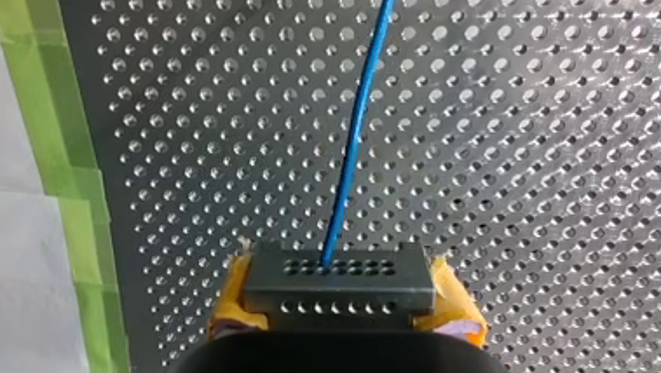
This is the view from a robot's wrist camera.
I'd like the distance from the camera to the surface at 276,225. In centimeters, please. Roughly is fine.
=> 41 cm from the camera.
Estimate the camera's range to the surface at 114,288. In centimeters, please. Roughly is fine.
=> Looks like 45 cm.
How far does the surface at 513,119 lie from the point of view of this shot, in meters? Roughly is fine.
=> Its depth is about 0.35 m.
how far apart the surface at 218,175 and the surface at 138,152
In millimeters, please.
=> Around 62 mm.
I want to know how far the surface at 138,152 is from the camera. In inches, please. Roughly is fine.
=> That's 16 in.
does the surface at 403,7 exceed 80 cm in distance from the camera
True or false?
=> False
